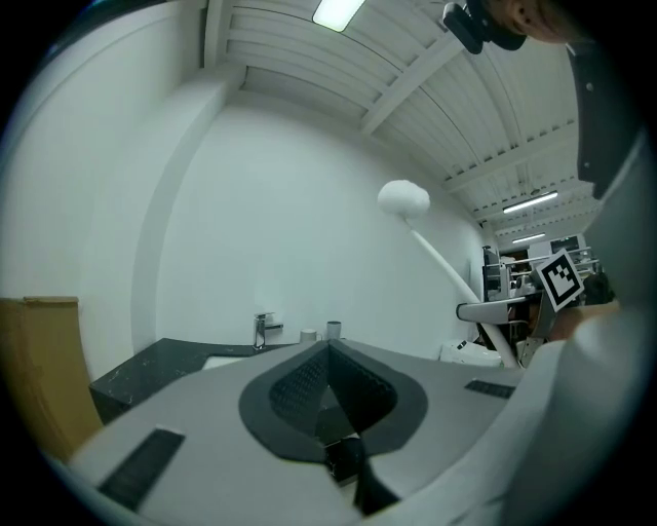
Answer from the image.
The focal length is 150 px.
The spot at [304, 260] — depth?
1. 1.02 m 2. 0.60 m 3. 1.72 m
1. 1.02 m

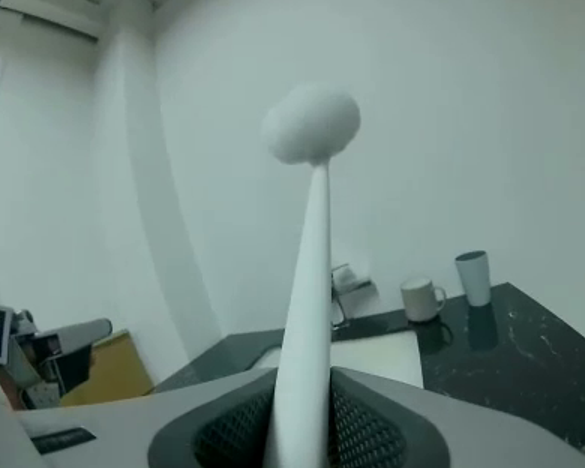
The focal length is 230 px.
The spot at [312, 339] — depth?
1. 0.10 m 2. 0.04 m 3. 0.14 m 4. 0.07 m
1. 0.10 m

